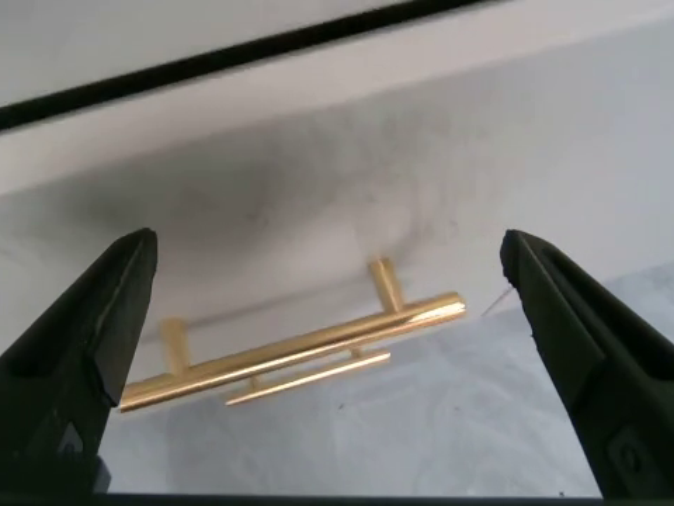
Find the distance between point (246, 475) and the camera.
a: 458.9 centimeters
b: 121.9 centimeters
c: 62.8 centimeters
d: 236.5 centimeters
c
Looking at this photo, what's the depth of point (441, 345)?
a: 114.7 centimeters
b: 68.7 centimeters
b
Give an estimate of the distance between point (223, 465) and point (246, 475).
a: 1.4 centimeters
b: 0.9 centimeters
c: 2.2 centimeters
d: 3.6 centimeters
d
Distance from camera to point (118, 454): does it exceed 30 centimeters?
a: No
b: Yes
b
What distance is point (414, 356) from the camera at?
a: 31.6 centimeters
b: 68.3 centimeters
b
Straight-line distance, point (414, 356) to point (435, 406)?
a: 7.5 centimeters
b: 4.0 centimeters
a
